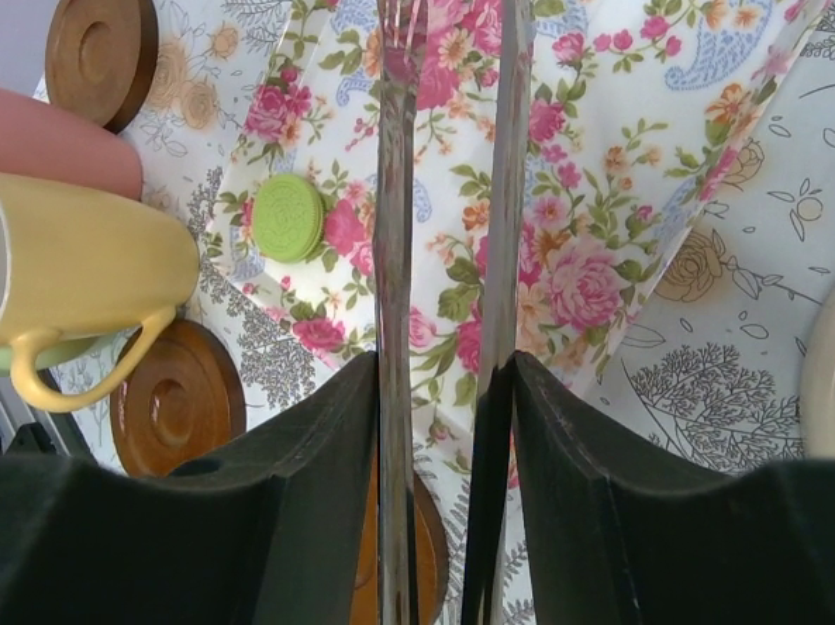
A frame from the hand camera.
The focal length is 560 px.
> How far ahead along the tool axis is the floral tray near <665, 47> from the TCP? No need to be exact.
~5 inches
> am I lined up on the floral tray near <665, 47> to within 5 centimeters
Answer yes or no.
no
